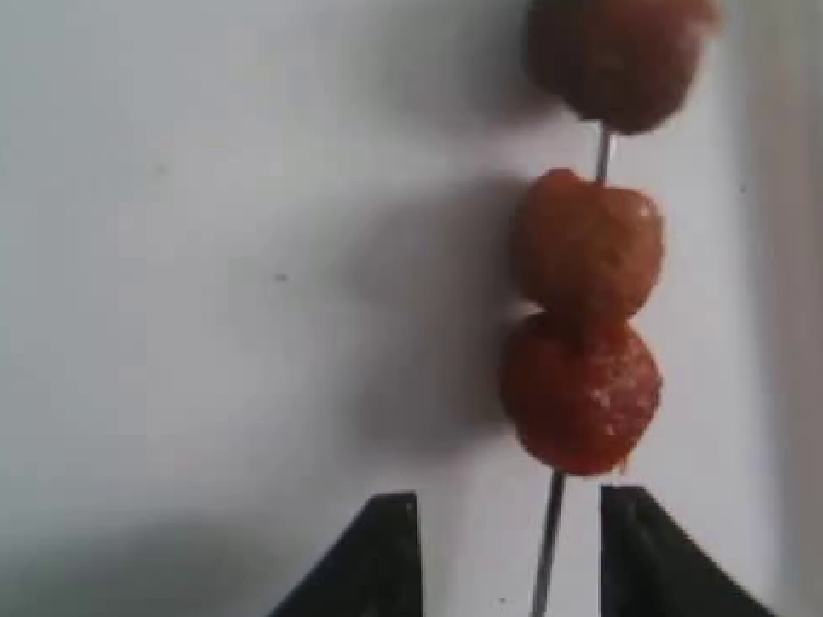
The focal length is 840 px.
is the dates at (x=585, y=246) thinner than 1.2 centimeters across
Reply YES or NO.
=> NO
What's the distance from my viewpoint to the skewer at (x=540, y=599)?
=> It's about 15.5 centimeters away.
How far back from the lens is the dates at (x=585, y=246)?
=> The depth is 12.0 centimeters.
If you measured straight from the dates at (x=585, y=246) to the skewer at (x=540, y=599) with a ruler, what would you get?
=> roughly 7.1 centimeters
